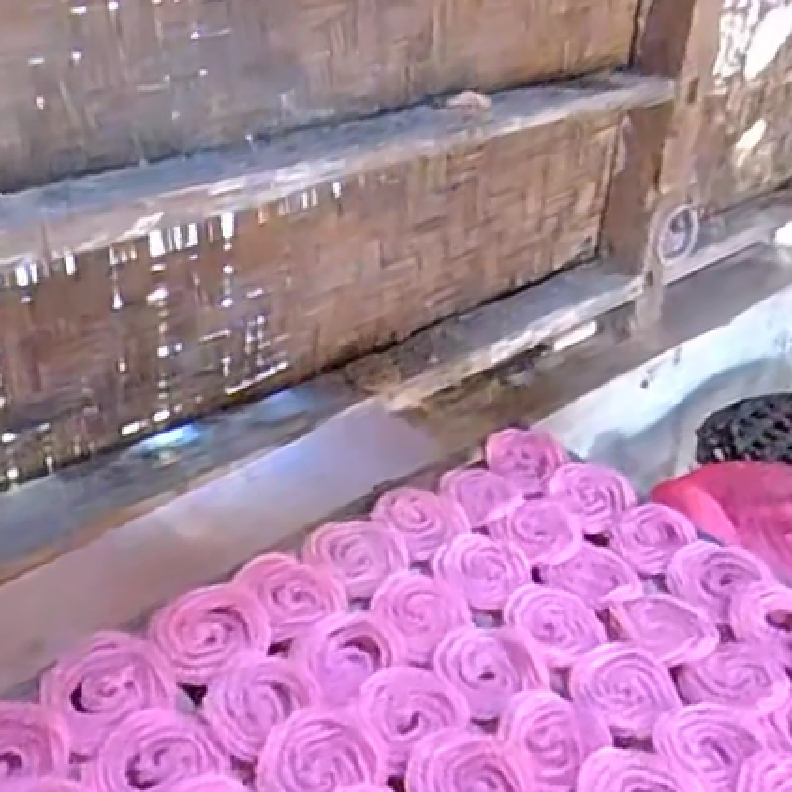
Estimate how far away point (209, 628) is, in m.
0.685
